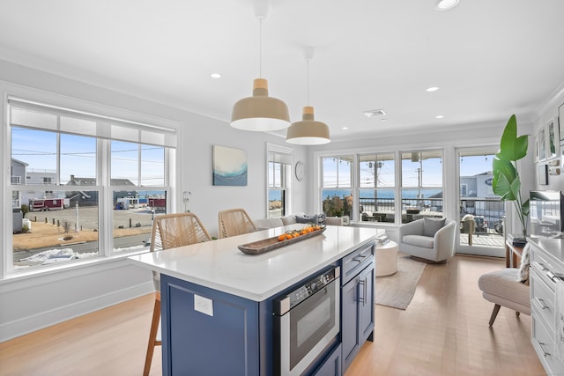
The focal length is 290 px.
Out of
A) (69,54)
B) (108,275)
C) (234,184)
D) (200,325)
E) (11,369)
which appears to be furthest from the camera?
(234,184)

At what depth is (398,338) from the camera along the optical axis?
2527 millimetres

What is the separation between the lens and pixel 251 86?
338 cm

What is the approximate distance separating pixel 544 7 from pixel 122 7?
278 cm

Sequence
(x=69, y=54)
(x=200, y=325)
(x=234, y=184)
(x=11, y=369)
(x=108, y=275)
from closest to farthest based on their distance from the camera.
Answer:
(x=200, y=325), (x=11, y=369), (x=69, y=54), (x=108, y=275), (x=234, y=184)

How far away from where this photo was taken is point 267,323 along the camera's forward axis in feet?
4.09

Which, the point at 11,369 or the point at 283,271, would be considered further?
the point at 11,369

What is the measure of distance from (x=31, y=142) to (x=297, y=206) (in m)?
4.89

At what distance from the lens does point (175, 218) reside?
2287mm

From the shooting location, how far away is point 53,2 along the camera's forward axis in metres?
1.85

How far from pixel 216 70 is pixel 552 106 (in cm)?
435

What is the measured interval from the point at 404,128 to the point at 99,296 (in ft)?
18.3

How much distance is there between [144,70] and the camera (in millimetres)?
2896

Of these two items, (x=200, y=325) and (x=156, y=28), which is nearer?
(x=200, y=325)

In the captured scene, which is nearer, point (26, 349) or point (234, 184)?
point (26, 349)

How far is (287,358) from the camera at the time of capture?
4.31 feet

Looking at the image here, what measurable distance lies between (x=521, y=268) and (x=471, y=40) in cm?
197

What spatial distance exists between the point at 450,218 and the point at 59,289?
608 cm

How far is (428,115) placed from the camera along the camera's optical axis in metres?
4.74

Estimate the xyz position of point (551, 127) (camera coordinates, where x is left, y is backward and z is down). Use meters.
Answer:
(-3.53, -3.78, -0.80)

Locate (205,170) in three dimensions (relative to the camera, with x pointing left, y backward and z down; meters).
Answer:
(1.15, -4.37, -0.27)

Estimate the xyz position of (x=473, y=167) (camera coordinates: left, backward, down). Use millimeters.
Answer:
(-3680, -5535, -389)

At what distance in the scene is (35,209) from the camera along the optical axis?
2.82 metres
